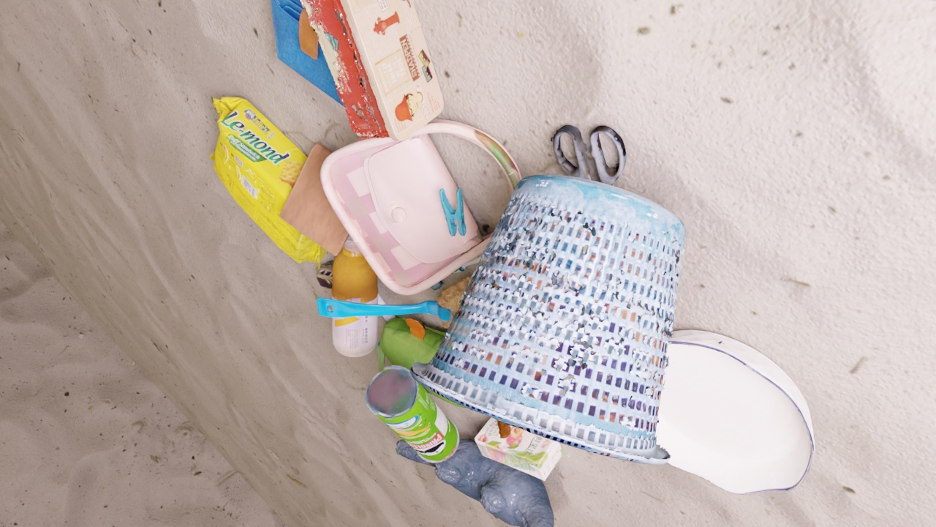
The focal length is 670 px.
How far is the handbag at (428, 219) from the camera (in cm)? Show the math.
Edges: (352, 239), (499, 142)
Physical span parallel to the image plane: about 19.9 cm
Span in the image = sqrt((499 - 352)^2 + (239 - 142)^2) = 176 px
Distance from the camera = focal length * physical span / span in the image = 670 * 19.9 / 176 = 75.8 cm
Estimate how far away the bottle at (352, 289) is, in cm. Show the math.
Edges: (349, 236), (348, 357)
Physical span parallel to the image plane: about 17.7 cm
Span in the image = sqrt((349 - 348)^2 + (357 - 236)^2) = 121 px
Distance from the camera = focal length * physical span / span in the image = 670 * 17.7 / 121 = 98.0 cm
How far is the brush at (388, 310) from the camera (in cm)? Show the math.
Edges: (317, 307), (469, 285)
Physical span parallel to the image plane: about 19.4 cm
Span in the image = sqrt((469 - 317)^2 + (307 - 285)^2) = 154 px
Distance from the camera = focal length * physical span / span in the image = 670 * 19.4 / 154 = 84.4 cm
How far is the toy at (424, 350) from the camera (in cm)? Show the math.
Edges: (378, 347), (510, 427)
Physical span parallel to the image plane: about 21.9 cm
Span in the image = sqrt((510 - 378)^2 + (427 - 347)^2) = 154 px
Distance from the camera = focal length * physical span / span in the image = 670 * 21.9 / 154 = 95.3 cm
